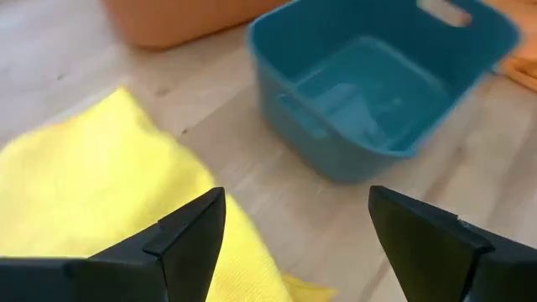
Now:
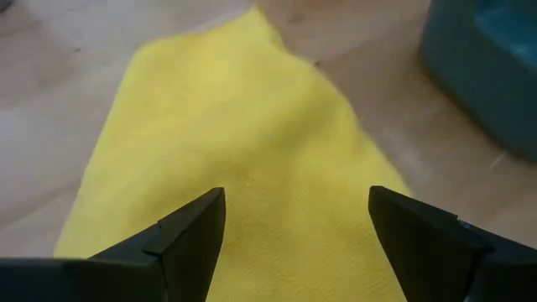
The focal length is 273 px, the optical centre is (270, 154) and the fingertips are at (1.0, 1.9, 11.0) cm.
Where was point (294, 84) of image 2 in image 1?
[160, 161]
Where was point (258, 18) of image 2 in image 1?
[125, 98]
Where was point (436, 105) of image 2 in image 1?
[279, 150]
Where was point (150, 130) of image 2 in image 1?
[27, 227]
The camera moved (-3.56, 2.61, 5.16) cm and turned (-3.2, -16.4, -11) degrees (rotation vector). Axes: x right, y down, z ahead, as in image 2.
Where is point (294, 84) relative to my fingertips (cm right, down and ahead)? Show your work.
Same point in image 1: (160, 161)
Lens distortion: small
Without the rotation = (160, 161) rotated by (3.2, 16.4, 11) degrees = (245, 133)
Parallax in x = 245 - 294 = -49 px
Pixels from centre = 245 - 270 = -25 px
Depth = (focal length · move right - pixels from centre · move ahead) / parallax = (273 · (-3.56) - (-25) · 5.16) / (-49) = (-971.88 - (-129)) / (-49) = -842.88 / (-49) = 17.2 cm
Right of the camera = (x - centre x) · depth / focal length = (294 - 270) · 17.2 / 273 = 1.5 cm
Down from the camera = (y - centre y) · depth / focal length = (84 - 154) · 17.2 / 273 = -4.4 cm
Offset = (right, down, depth) - fingertips = (1.5, -4.4, 17.2) - (1.0, 1.9, 11.0) = (0.5, -6.3, 6.2) cm
If I closed now, would that point be between the fingertips? no
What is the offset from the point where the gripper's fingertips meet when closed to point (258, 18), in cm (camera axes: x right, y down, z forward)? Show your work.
Same point in image 1: (125, 98)
Lens distortion: small
Without the rotation = (125, 98) rotated by (3.2, 16.4, 11) degrees = (226, 70)
Parallax in y = 70 - 18 = 52 px
Pixels from centre = 70 - 154 = -84 px
Depth = (focal length · move down - pixels from centre · move ahead) / parallax = (273 · 2.61 - (-84) · 5.16) / 52 = (712.53 - (-433.44)) / 52 = 1145.97 / 52 = 22.0 cm
Right of the camera = (x - centre x) · depth / focal length = (258 - 270) · 22.0 / 273 = -1.0 cm
Down from the camera = (y - centre y) · depth / focal length = (18 - 154) · 22.0 / 273 = -11.0 cm
Offset = (right, down, depth) - fingertips = (-1.0, -11.0, 22.0) - (1.0, 1.9, 11.0) = (-2.0, -12.9, 11.0) cm
If I closed now, would that point be between the fingertips? no
